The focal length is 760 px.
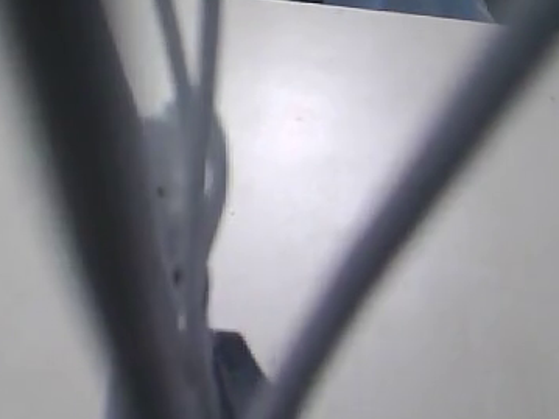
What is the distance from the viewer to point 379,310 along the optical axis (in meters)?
0.417

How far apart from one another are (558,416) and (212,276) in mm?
180

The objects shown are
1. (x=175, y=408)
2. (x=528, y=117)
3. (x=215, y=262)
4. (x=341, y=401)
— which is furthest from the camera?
(x=528, y=117)

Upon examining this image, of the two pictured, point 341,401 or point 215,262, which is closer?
point 341,401

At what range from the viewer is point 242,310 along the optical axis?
40.3 cm

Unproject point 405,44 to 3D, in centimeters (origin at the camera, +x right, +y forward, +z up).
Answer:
(10.9, 68.2, 14.5)

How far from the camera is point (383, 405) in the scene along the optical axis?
1.207ft

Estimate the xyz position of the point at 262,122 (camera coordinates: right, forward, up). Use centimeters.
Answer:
(-1.2, 55.4, 6.3)

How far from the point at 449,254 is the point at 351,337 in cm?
9.7

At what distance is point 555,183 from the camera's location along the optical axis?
0.534m

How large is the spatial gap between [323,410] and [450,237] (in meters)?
0.159

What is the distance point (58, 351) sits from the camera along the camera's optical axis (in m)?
0.364

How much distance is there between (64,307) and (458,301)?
0.211m

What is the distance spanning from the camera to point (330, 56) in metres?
0.649

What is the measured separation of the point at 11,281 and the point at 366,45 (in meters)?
0.393

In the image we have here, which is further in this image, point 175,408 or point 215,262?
point 215,262

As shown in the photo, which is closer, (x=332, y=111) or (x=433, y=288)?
(x=433, y=288)

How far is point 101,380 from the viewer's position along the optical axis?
354 mm

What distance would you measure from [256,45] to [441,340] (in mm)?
337

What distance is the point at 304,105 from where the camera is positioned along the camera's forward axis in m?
0.581

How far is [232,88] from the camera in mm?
591

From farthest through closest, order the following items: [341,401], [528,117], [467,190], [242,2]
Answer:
[242,2] > [528,117] > [467,190] > [341,401]

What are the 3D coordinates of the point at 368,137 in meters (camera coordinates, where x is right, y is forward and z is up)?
(0.063, 0.555, 0.051)
